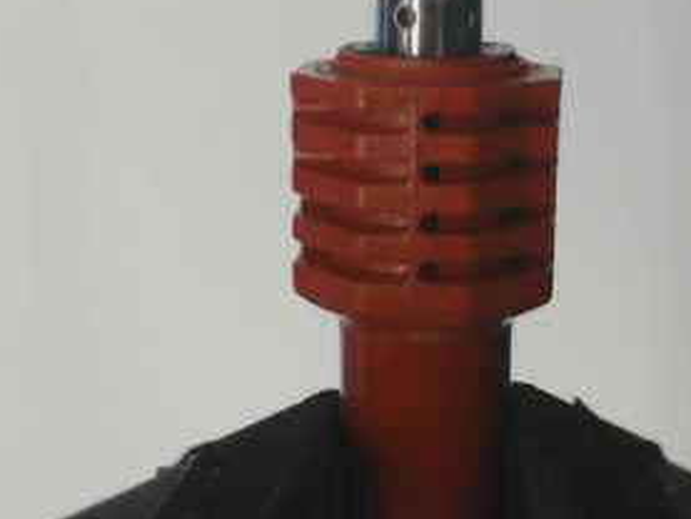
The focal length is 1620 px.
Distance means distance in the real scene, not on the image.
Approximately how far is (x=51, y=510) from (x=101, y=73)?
0.096m

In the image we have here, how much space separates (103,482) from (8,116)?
82 mm

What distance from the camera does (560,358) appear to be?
349mm

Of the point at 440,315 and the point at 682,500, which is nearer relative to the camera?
the point at 682,500

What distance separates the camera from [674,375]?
0.356m

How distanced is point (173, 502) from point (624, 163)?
23.5cm

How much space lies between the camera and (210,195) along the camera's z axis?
1.070ft

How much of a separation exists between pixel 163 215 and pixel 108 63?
0.033 m

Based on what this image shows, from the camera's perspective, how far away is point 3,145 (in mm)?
316

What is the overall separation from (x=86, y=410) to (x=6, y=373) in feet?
0.060

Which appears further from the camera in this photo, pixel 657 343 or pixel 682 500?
pixel 657 343

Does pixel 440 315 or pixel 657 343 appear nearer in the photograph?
pixel 440 315

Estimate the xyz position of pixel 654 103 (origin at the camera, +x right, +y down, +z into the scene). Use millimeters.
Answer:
(63, -32, 330)

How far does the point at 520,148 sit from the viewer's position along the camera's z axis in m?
0.146

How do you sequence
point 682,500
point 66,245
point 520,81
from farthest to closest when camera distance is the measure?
1. point 66,245
2. point 520,81
3. point 682,500

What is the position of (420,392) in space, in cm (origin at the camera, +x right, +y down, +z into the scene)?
(0.7, 1.3, 15.2)

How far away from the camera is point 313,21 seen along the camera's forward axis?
316mm

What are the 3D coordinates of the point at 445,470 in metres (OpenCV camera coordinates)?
(0.009, 0.020, 0.153)

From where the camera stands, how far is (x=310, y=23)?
31.6 centimetres

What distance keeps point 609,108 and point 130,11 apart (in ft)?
0.318

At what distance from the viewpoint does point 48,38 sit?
310 millimetres

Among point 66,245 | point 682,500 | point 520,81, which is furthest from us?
point 66,245

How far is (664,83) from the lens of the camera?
1.077 ft
